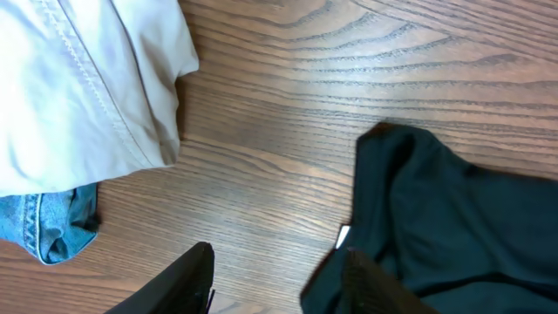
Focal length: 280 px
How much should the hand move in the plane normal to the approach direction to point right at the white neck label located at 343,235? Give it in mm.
The gripper should go 59 millimeters to the right and 106 millimeters down.

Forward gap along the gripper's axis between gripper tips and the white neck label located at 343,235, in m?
0.130 meters along the approach axis.

